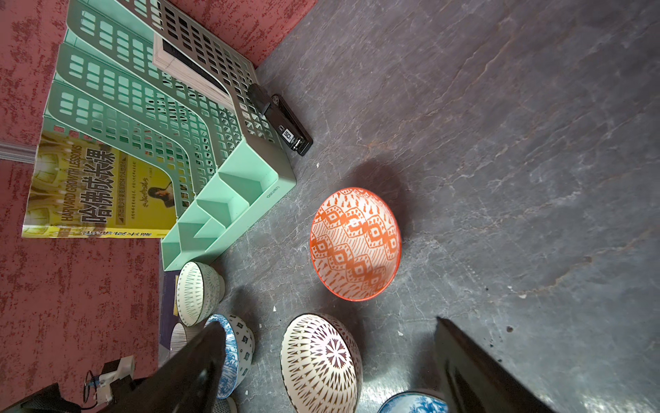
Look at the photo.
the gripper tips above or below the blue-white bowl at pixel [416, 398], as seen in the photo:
above
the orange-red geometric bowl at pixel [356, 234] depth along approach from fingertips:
197 millimetres
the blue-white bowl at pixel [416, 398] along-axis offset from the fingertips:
56 millimetres
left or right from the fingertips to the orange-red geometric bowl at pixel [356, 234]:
right
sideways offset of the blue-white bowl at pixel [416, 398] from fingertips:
right: 84 millimetres
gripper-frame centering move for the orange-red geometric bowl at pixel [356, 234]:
right: 38 millimetres, down: 86 millimetres
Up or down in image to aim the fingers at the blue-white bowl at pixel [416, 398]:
down
